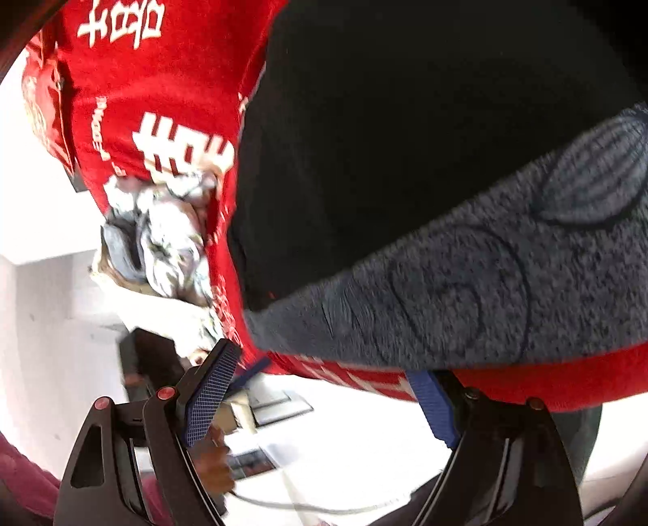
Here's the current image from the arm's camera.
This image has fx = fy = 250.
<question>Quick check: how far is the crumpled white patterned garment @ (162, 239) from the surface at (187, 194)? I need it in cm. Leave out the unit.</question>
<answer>14</answer>
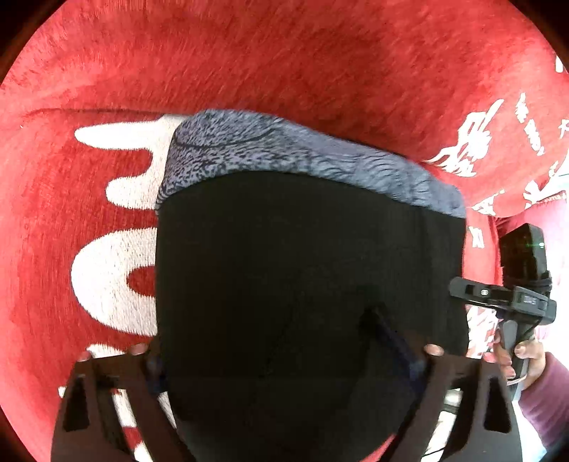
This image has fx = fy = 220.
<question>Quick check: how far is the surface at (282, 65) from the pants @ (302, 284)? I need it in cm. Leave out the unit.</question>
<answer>12</answer>
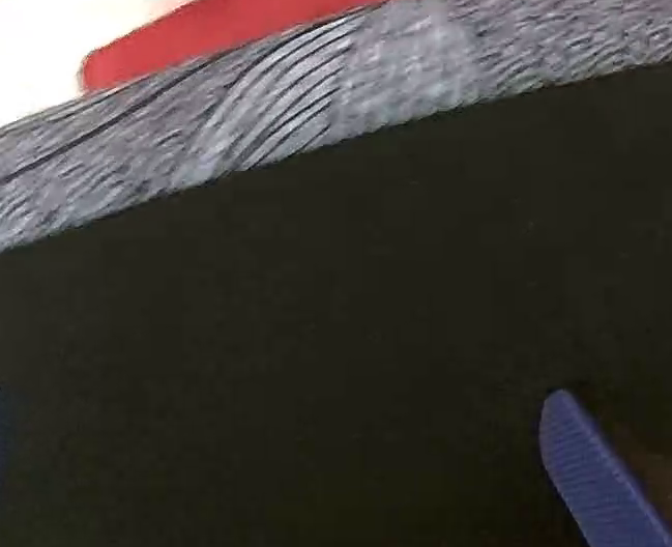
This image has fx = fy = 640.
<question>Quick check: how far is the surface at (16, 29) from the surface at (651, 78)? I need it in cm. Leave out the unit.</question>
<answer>18</answer>
